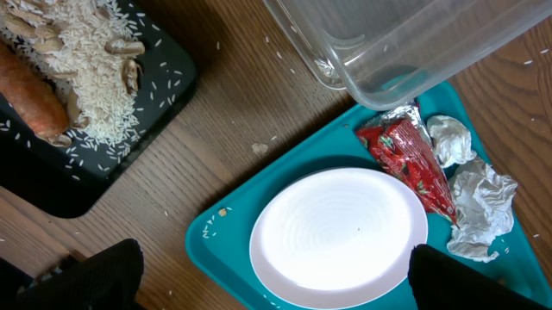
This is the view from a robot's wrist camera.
sideways offset of the black tray located at (35, 175) from fingertips: left by 217 millimetres
sideways offset of the red wrapper from fingertips: right by 98 millimetres
sideways offset of the white plate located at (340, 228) from fingertips: right by 68 millimetres
sideways offset of the tissue located at (481, 189) from fingertips: right by 188 millimetres
sideways offset of the teal tray located at (332, 149) from fingertips: right by 53 millimetres
the red wrapper distance to camera: 240 millimetres
